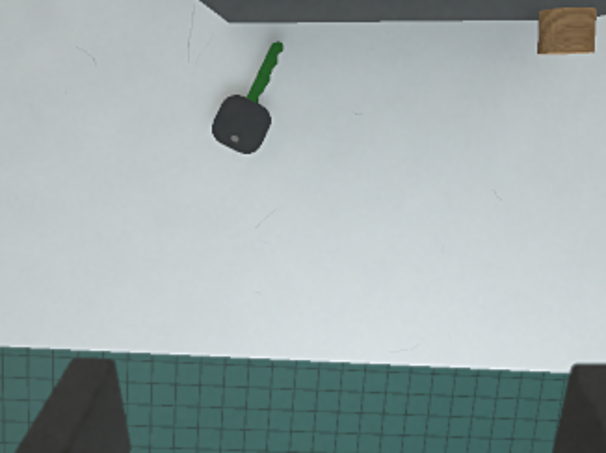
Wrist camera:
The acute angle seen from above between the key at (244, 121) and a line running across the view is 64 degrees.
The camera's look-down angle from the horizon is 77 degrees.
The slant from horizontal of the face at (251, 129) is 0 degrees.
